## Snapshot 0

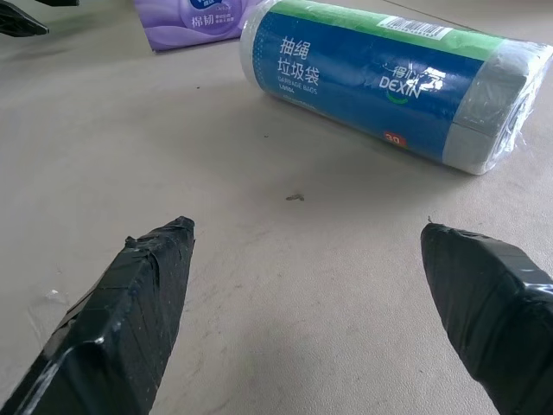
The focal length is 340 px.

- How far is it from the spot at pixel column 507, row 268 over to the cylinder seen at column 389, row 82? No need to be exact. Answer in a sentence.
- I'd say 11 centimetres.
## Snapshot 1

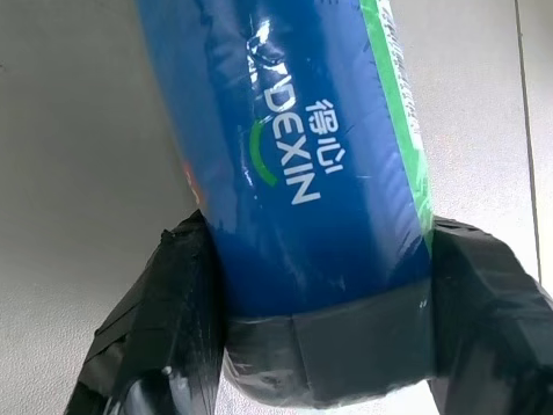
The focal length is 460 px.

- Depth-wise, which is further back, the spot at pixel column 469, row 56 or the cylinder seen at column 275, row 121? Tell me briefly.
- The spot at pixel column 469, row 56, I'd say.
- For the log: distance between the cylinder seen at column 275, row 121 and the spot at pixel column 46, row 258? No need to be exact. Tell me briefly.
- Close to 6 centimetres.
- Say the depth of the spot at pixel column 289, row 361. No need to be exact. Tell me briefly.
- Close to 8 centimetres.
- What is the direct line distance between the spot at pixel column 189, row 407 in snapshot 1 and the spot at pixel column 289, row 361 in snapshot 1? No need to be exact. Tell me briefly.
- roughly 2 centimetres
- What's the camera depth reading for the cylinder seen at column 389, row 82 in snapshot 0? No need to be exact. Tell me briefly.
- About 16 centimetres.
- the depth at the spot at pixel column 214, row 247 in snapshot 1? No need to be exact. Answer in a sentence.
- Its depth is about 8 centimetres.
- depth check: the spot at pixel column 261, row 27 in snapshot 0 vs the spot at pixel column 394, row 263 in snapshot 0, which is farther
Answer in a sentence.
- My answer is the spot at pixel column 261, row 27 in snapshot 0.
